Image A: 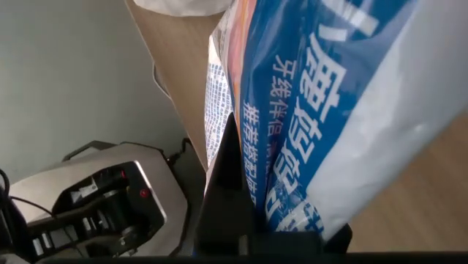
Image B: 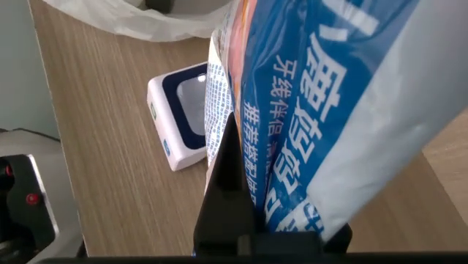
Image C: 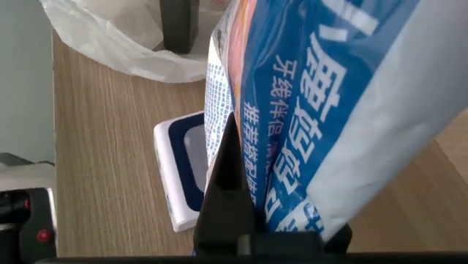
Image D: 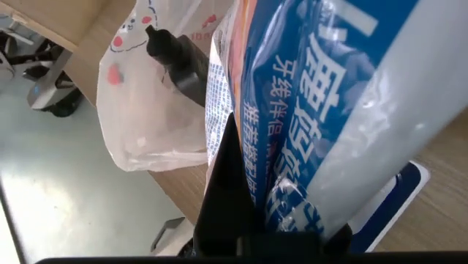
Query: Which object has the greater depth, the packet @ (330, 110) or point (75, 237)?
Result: Point (75, 237) is deeper.
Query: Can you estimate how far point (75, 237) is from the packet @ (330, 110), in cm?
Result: It comes to 170.6 cm.
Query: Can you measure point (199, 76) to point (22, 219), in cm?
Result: approx 198.1 cm
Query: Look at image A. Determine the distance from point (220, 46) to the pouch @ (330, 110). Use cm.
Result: 7.1 cm or so.
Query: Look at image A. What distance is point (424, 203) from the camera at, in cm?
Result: The camera is 39.0 cm from point (424, 203).
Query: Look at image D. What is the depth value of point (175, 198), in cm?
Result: That's 33.6 cm.
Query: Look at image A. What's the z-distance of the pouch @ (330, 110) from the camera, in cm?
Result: Maybe 4.7 cm.
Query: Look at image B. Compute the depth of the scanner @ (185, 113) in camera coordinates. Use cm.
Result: Depth: 23.9 cm.
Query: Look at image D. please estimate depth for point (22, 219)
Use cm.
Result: I'd estimate 154.9 cm.
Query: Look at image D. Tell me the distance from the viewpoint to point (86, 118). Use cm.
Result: I'd say 159.8 cm.
